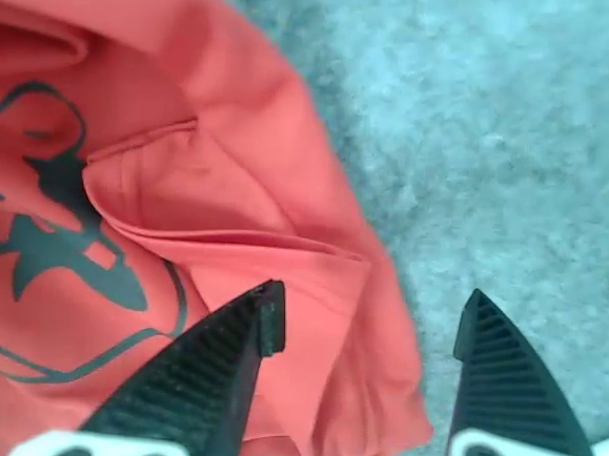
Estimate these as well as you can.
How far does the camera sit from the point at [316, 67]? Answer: Its depth is about 5.8 inches.
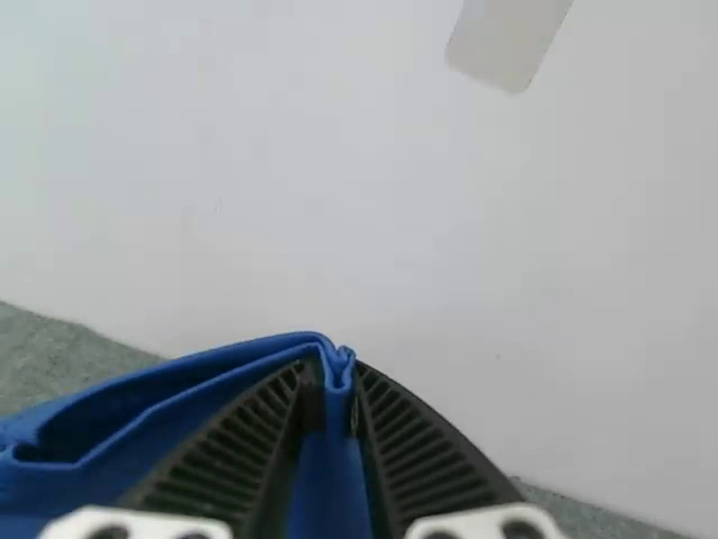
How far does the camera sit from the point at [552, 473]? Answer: Its depth is about 18.6 inches.
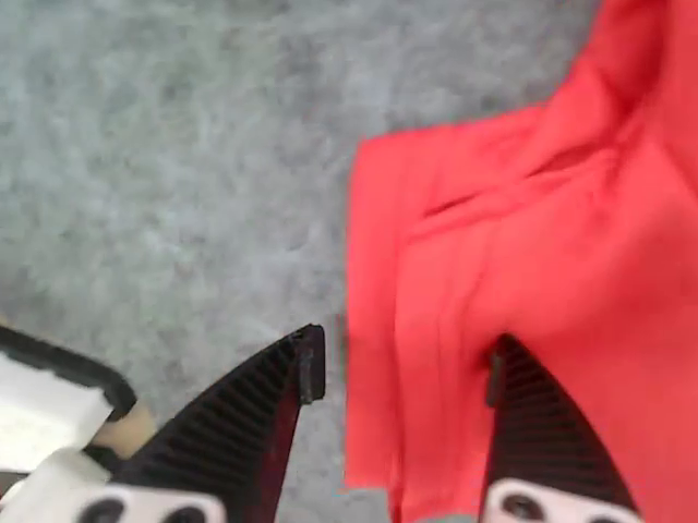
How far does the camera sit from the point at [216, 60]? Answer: Its depth is about 4.2 inches.
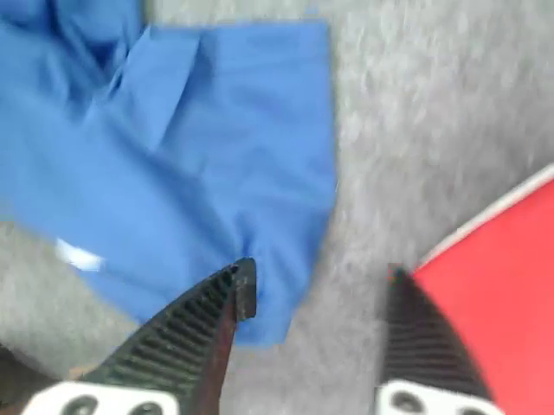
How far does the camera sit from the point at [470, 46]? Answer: Its depth is about 8.4 inches.
